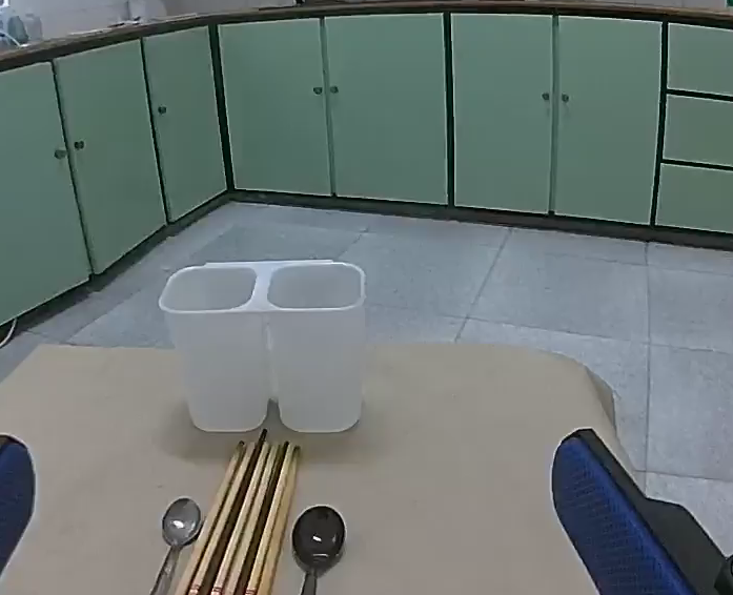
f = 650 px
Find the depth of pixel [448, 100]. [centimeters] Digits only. 213.1
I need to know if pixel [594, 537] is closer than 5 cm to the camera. no
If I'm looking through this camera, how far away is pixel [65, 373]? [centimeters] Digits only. 59.4
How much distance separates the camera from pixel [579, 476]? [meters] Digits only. 0.106
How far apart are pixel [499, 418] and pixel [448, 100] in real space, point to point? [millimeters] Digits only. 1793
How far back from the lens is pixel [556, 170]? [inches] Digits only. 82.7
